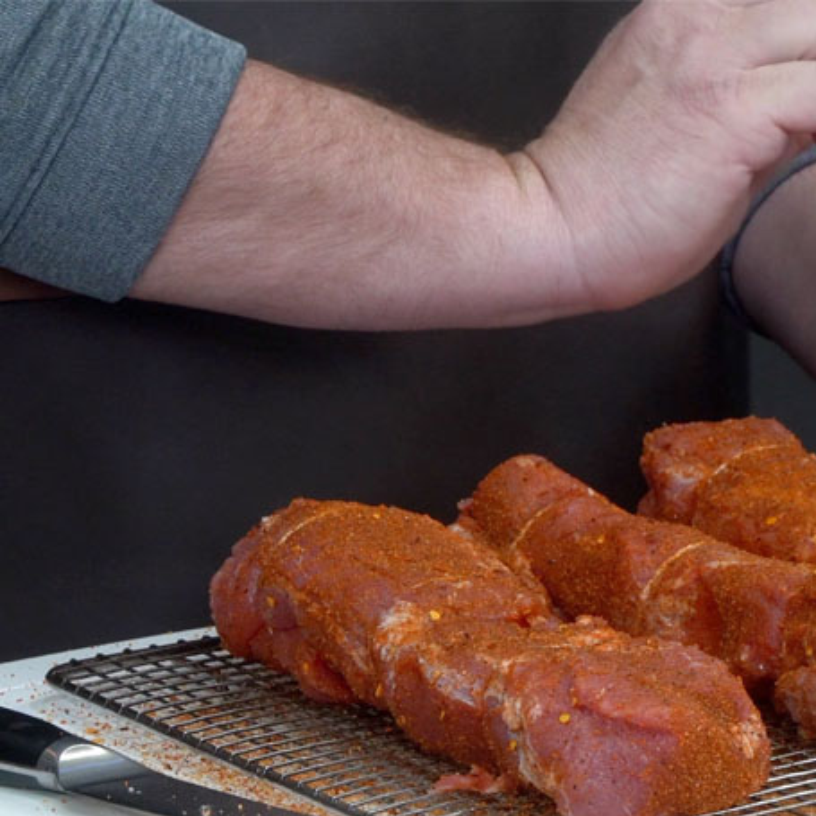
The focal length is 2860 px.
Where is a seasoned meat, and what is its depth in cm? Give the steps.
Location: (490, 666)
Edges: (232, 558), (759, 784)
Apparent span = √((759 − 232)² + (784 − 558)²) = 573 px
Actual span ≈ 21.9 cm
Depth = focal length × actual span ÷ apparent span = 2860 × 21.9 ÷ 573 = 109.3 cm
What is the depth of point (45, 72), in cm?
129.4
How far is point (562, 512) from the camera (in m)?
1.24
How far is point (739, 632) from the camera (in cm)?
113.4
